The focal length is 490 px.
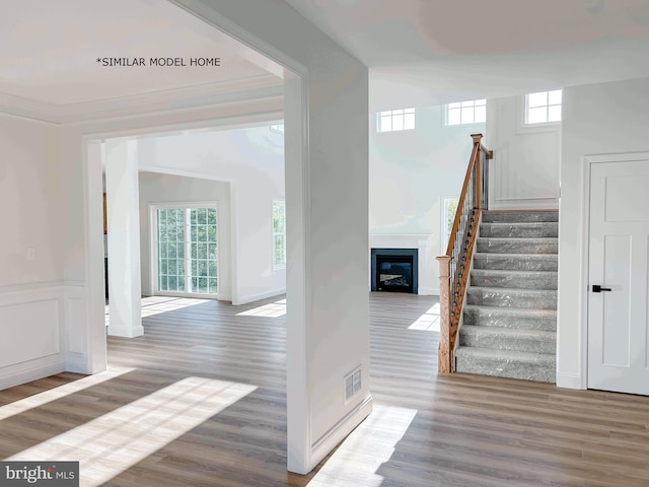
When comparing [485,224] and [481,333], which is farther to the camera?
[485,224]

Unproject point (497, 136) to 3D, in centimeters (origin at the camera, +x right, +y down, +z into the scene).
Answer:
(256, -158, 719)

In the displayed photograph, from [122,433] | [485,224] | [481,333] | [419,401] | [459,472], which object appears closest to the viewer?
[459,472]

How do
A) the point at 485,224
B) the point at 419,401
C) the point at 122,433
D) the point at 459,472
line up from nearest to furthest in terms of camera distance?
the point at 459,472, the point at 122,433, the point at 419,401, the point at 485,224

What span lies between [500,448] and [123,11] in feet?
11.3

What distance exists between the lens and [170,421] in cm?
359

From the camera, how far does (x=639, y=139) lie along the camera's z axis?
406cm

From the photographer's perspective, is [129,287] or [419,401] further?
[129,287]

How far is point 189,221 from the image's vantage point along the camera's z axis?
988 centimetres

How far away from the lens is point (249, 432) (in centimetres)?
338

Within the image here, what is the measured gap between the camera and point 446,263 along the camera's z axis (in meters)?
4.70

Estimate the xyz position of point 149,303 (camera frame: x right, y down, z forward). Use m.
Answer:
(-3.27, 1.13, 9.08)

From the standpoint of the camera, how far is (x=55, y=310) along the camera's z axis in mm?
4867

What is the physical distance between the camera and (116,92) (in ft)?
14.2

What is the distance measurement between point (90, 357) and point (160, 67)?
9.62ft

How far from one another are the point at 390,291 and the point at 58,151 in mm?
7087

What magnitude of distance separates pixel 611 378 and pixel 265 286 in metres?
6.67

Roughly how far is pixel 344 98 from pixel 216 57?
94cm

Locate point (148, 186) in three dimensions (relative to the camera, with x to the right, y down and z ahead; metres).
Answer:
(-3.71, -1.21, 10.24)

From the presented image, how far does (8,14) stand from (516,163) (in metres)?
6.33

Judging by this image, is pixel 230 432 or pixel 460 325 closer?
pixel 230 432

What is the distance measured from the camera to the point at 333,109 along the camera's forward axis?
3.16 metres

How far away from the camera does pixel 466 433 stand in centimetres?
335
